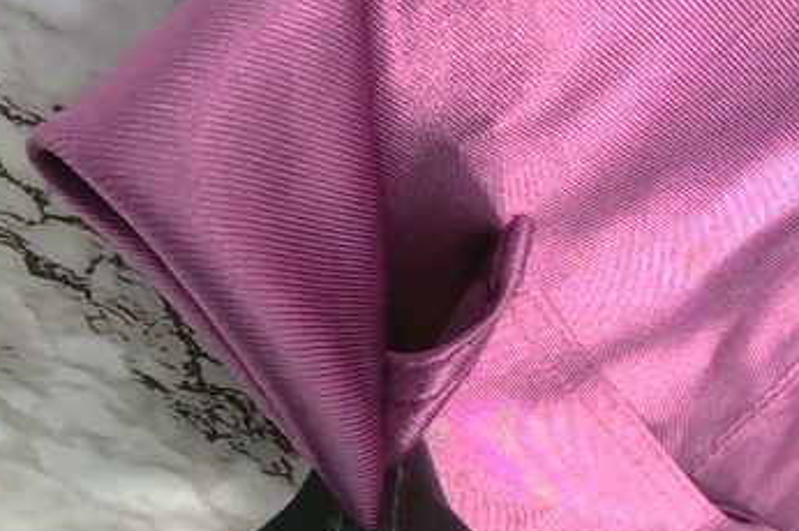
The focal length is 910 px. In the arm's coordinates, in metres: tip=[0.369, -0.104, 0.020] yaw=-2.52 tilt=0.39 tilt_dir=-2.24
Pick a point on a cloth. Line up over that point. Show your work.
Cloth: at (714, 165)
Where the gripper would land: (373, 435)
Gap right in the picture: about 0.054 m
Gap up in the picture: about 0.041 m
Picture right, in the arm's axes = (cos(yaw), sin(yaw)) = (cos(-2.52), sin(-2.52)) = (-0.813, -0.582)
Picture up, in the arm's axes = (-sin(yaw), cos(yaw)) = (0.582, -0.813)
Move = gap right * picture right + gap up * picture up = 0.054 * (-0.813, -0.582) + 0.041 * (0.582, -0.813) = (-0.020, -0.065) m
New position = tip + move = (0.369, -0.104) + (-0.020, -0.065) = (0.349, -0.169) m
Length of the move = sqrt((-0.020)^2 + (-0.065)^2) = 0.068 m
Lined up before the move (within 0.02 m)? 0.068 >= 0.02, so no
